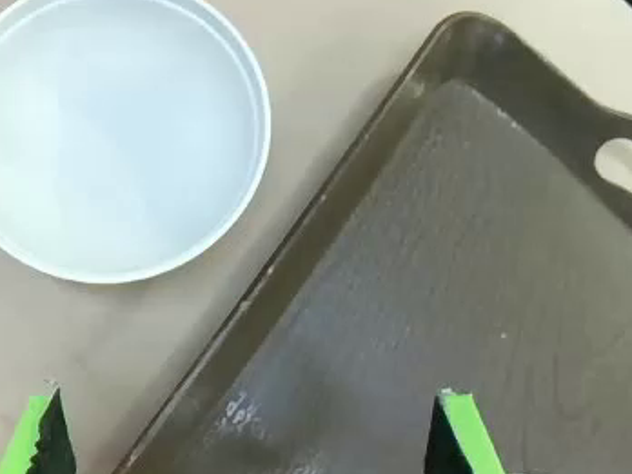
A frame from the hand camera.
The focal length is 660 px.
depth reading for point (x=349, y=240) (millimetres): 273
point (x=404, y=220) → point (x=533, y=71) length (millimetres): 94
camera-to-point (x=451, y=71) distance (millimetres): 295
point (x=404, y=220) depth (from camera) (millimetres): 280
point (x=533, y=71) camera depth (millimetres): 289
camera range to point (x=282, y=276) (millimetres): 247
Distance (point (x=117, y=178), point (x=282, y=276)) (millimetres): 77
